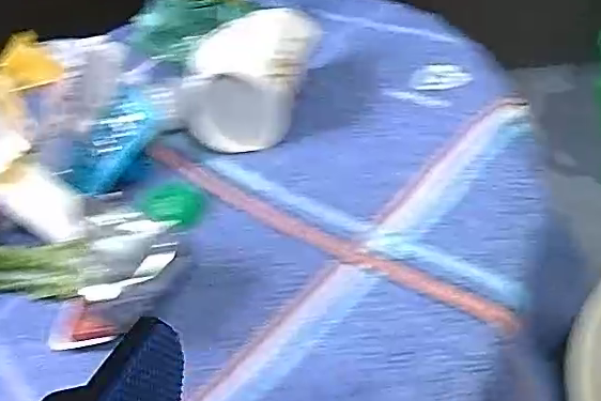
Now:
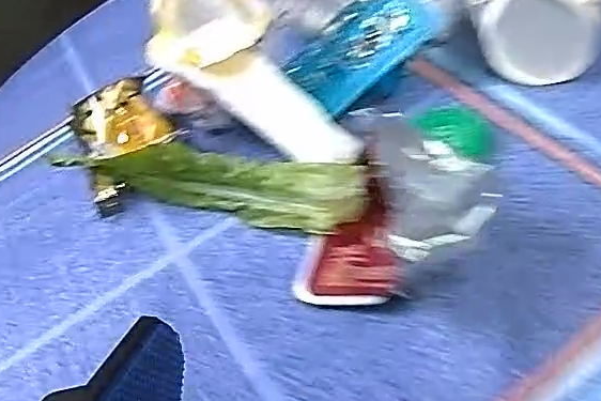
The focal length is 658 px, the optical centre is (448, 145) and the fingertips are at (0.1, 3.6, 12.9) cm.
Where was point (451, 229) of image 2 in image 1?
[135, 276]
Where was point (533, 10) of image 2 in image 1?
[228, 90]
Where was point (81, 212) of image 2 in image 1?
out of view
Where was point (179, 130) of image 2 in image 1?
out of view
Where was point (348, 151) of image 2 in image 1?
[82, 229]
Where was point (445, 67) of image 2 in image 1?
[180, 150]
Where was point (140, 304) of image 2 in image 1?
out of view
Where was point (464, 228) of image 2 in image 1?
[144, 274]
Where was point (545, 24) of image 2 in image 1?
[239, 100]
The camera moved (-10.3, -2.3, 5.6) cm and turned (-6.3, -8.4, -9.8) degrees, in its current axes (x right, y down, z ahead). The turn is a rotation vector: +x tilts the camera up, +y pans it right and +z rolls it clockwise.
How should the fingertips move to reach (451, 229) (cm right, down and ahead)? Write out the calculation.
Match in image 1: (135, 276)
Lens distortion: too large to triangulate
Depth ≈ 22.0 cm
Right of the camera = (x - centre x) · depth / focal length = (451 - 448) · 22.0 / 658 = 0.1 cm
Down from the camera = (y - centre y) · depth / focal length = (229 - 145) · 22.0 / 658 = 2.8 cm
From the fingertips = (right, down, depth) - fingertips = (0.1, 2.8, 22.0) - (0.1, 3.6, 12.9) = (0.0, -0.8, 9.1) cm
Would closing now pinch that exact spot? no
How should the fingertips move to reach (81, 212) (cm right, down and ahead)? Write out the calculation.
Match in image 1: out of view, so can't triangulate
Depth ≈ 31.1 cm
Right of the camera ≈ -19.6 cm
Down from the camera ≈ 3.5 cm
From the fingertips = (right, down, depth) - fingertips = (-19.6, 3.5, 31.1) - (0.1, 3.6, 12.9) = (-19.7, -0.1, 18.2) cm
Would closing now pinch that exact spot? no
